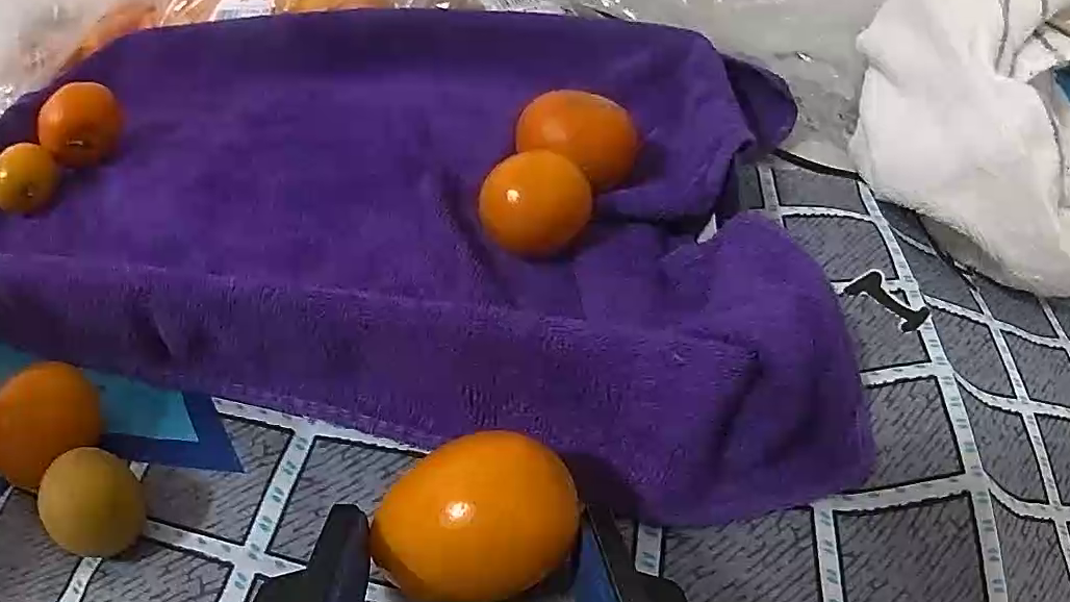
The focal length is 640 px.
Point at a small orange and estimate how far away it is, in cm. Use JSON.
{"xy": [536, 198], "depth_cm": 17.9}
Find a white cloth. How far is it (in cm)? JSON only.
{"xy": [969, 132], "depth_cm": 16.5}
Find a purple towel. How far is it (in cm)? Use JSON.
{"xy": [276, 241], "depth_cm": 20.8}
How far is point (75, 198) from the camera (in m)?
0.24
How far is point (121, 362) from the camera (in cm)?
16.7
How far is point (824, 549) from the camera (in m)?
0.13
